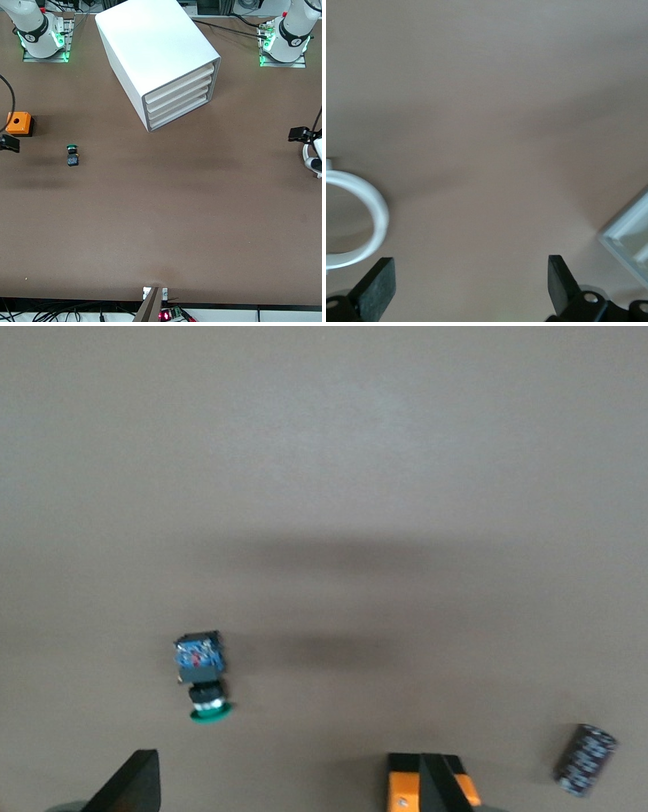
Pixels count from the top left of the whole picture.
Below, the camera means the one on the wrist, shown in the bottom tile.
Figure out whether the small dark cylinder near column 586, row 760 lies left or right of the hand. right
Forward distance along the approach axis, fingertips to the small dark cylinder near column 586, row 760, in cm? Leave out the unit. 22.4
